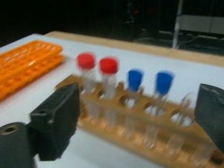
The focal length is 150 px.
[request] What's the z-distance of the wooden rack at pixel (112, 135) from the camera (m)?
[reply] Around 0.221 m
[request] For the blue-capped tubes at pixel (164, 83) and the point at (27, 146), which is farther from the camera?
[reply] The blue-capped tubes at pixel (164, 83)
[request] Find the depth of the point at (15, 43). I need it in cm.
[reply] Around 60.0 cm
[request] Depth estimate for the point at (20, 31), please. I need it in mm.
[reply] Around 1253 mm
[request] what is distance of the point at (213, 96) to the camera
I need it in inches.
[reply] Around 3.0 in
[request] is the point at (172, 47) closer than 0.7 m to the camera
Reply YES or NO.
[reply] NO
